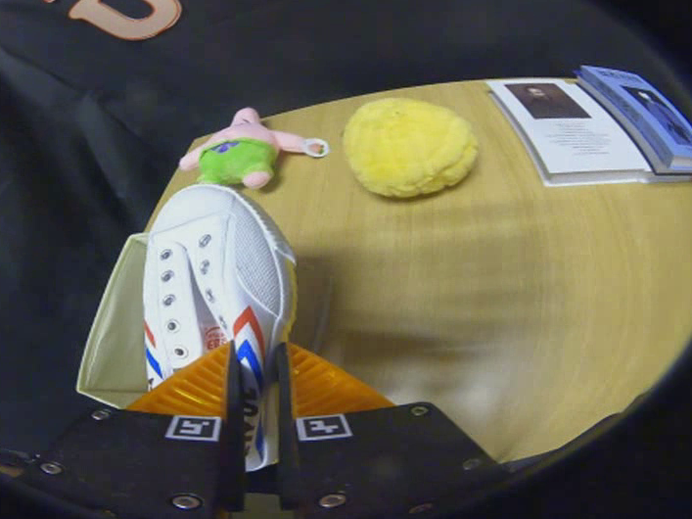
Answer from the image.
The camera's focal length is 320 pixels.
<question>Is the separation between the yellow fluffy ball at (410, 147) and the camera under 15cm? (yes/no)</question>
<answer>No.</answer>
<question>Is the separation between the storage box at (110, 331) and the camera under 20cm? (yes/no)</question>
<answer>No.</answer>
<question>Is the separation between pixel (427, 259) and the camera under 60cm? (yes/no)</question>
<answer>Yes.</answer>
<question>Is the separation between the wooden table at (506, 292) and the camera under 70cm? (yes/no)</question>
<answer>Yes.</answer>
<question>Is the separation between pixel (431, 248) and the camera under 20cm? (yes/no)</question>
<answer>No.</answer>
